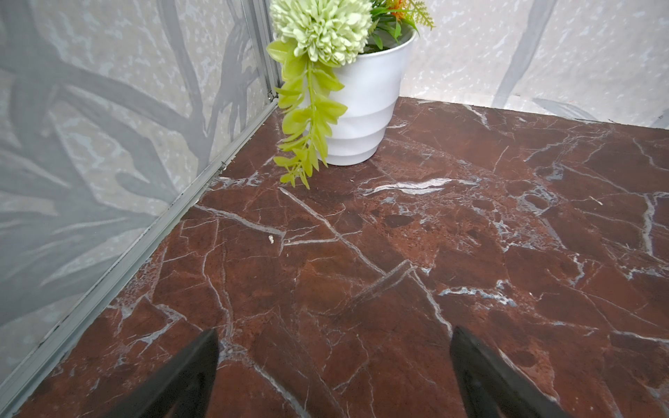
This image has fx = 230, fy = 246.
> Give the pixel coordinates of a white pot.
column 366, row 108
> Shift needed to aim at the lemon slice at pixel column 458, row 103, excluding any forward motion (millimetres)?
lemon slice not found
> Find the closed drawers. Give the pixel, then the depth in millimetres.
can't see any closed drawers
